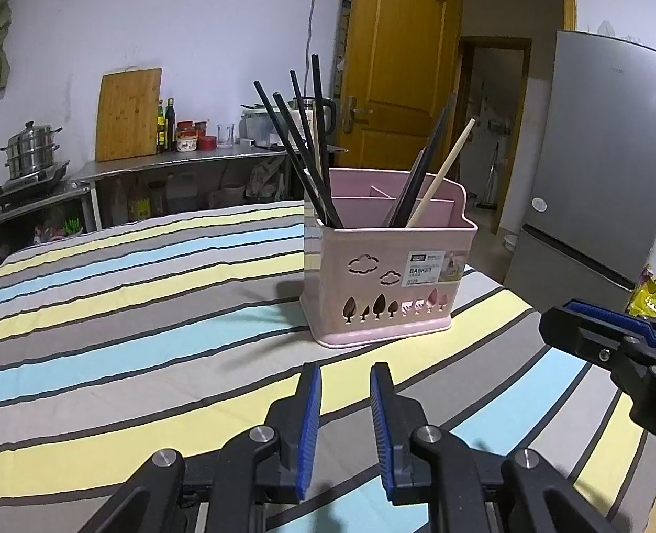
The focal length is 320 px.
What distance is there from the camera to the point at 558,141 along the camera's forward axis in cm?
81.1

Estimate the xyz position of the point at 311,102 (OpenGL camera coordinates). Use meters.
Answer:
(-0.079, 0.715, -1.275)

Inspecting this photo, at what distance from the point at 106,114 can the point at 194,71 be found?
485 millimetres

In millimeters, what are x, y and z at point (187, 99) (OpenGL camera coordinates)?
(-712, 846, -1349)

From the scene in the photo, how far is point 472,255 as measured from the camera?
7.648ft

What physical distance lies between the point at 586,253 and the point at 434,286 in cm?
90.9

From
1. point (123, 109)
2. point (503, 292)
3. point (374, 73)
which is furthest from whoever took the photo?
point (374, 73)

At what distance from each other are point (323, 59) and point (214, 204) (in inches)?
41.47

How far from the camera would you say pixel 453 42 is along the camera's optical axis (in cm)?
156.3

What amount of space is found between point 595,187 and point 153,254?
45.88 inches

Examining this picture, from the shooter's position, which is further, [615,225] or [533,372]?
[615,225]

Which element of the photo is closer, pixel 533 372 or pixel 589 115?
pixel 533 372

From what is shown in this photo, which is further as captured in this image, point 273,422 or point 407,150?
point 407,150

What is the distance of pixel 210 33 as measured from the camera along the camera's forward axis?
1236 millimetres

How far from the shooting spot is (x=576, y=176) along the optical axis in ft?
2.585

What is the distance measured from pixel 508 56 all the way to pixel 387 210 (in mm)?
3456

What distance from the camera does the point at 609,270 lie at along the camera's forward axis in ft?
2.400

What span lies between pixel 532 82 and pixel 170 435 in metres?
3.256

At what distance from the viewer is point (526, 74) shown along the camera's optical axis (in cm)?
211.7

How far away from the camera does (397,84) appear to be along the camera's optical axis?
1.526 m

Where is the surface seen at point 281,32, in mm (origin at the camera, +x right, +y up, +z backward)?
(-273, 1291, -1416)

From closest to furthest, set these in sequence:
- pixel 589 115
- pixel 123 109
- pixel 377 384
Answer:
pixel 377 384
pixel 589 115
pixel 123 109

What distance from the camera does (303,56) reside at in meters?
1.548
